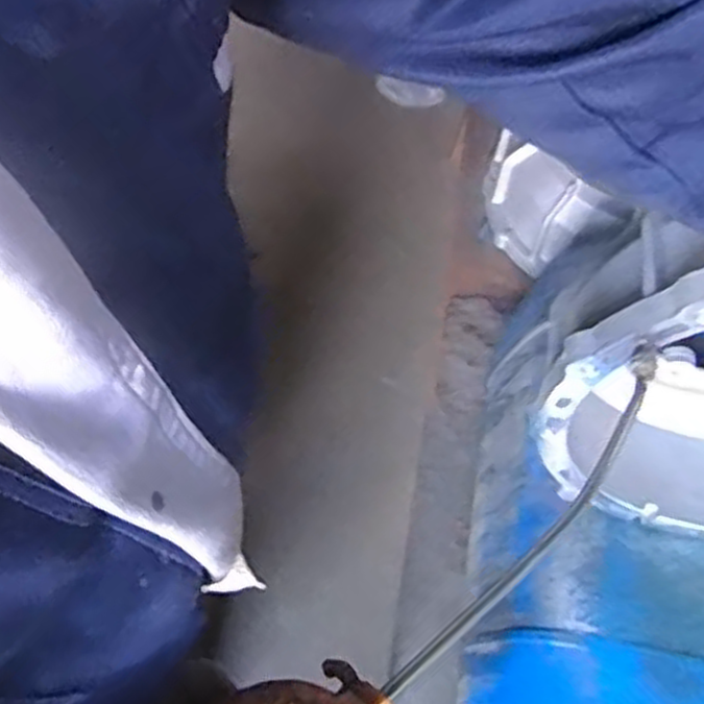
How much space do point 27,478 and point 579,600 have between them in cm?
54.0

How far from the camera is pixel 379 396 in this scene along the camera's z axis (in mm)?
1438

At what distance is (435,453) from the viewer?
3.066 feet

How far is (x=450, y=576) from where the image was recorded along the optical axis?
85.3cm

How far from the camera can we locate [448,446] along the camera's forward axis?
92.7 cm

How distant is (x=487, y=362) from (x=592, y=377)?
46.7 centimetres

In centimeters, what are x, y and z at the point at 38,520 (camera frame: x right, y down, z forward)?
(-7.5, 4.1, 18.7)

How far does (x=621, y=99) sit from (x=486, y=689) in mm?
503

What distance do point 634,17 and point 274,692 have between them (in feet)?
0.890

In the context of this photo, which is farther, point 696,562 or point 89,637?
point 696,562

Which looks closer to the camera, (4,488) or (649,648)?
(4,488)

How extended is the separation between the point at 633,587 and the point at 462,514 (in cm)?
25.2

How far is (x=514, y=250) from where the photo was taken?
99.2cm

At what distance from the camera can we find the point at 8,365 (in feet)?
0.532

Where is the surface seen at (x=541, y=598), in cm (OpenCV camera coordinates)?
(14.7, 19.4, 65.9)

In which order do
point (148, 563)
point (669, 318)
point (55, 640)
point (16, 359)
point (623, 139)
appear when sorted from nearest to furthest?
point (16, 359) → point (55, 640) → point (148, 563) → point (623, 139) → point (669, 318)

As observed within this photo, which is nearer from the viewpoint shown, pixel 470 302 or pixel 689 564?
pixel 689 564

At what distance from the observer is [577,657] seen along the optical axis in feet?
2.043

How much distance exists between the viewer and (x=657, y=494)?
26.05 inches

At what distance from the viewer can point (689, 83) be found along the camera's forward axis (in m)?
0.317

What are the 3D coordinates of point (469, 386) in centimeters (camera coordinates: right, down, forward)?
(13.0, 4.0, 94.7)

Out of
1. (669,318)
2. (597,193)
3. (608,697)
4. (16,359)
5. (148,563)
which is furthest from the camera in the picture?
(597,193)

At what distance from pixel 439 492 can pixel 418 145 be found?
0.930m
